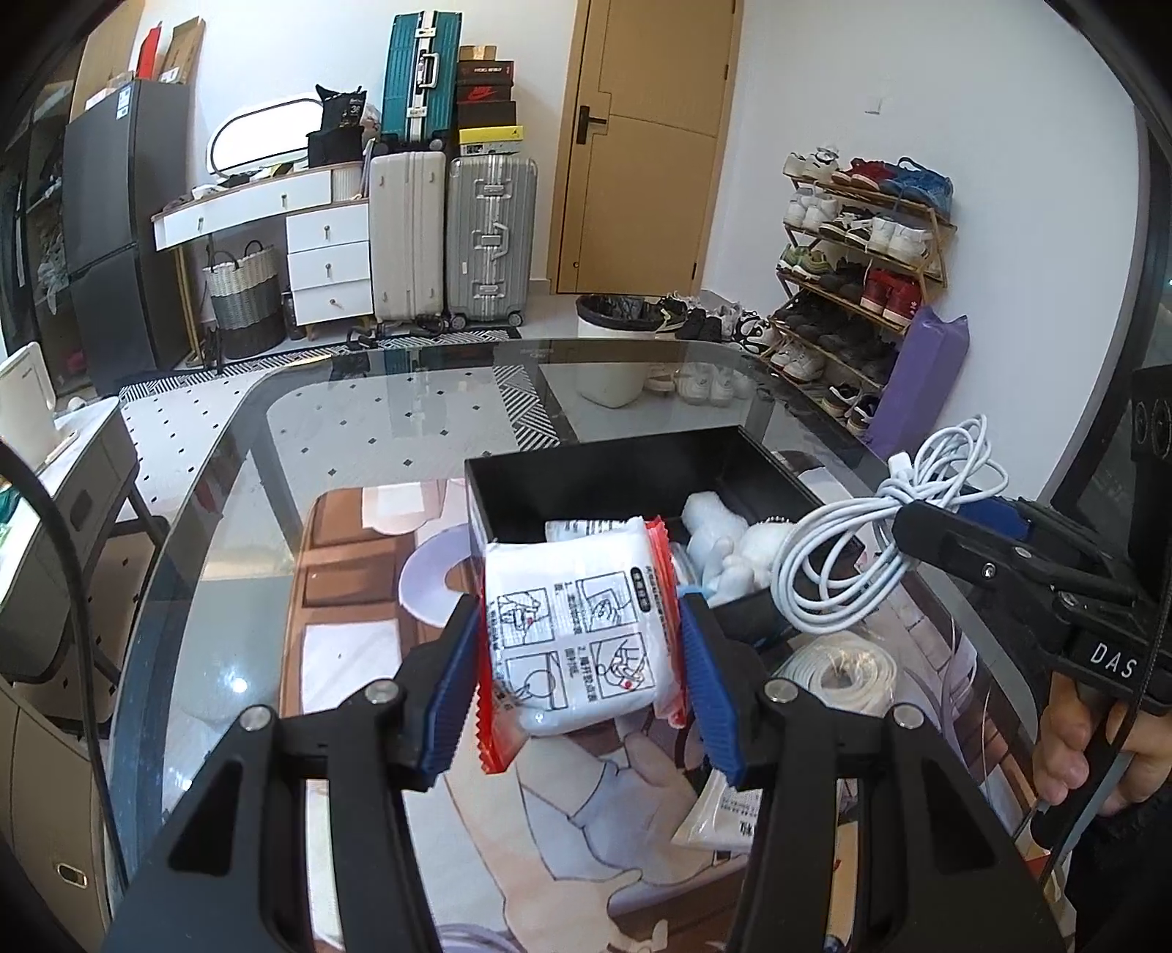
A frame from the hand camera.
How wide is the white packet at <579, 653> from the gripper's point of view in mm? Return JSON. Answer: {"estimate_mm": 43}
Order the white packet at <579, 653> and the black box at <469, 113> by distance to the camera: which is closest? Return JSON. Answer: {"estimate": "white packet"}
